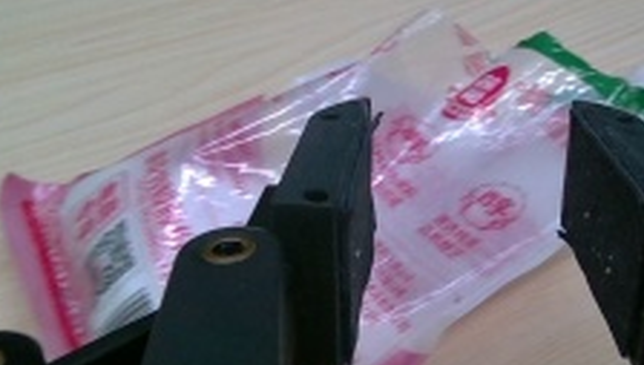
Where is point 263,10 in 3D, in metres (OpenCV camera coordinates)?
(-0.033, -0.101, 0.370)

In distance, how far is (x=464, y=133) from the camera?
0.211 m

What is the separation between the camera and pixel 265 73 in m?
0.325

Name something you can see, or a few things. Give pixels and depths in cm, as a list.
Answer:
- packet (424, 165): 20.8 cm

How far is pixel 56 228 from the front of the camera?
0.233 m

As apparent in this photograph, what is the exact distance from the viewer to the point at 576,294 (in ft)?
0.726

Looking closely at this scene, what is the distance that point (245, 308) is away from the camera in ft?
0.216

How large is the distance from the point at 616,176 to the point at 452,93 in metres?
0.146

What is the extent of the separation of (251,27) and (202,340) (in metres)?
0.313

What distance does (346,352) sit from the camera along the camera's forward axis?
0.285ft

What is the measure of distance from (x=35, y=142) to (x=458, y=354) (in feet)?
0.663

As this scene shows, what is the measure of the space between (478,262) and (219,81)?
0.627 feet

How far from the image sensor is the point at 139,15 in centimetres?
36.6

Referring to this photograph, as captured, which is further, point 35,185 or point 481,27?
point 481,27

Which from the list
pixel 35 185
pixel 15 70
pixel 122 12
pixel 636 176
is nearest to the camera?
pixel 636 176

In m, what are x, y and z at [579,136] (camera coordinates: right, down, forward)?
(0.043, -0.008, 0.099)

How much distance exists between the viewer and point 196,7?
372mm

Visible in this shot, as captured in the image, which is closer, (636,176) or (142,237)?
(636,176)
